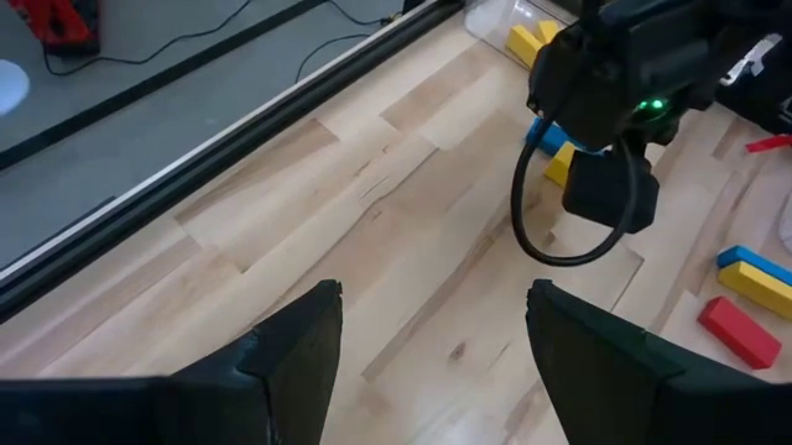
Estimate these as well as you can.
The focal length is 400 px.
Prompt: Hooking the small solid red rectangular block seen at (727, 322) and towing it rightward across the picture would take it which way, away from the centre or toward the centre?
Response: away from the centre

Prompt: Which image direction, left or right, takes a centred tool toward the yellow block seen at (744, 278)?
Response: right

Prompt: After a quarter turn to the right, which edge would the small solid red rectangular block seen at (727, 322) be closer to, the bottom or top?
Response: bottom

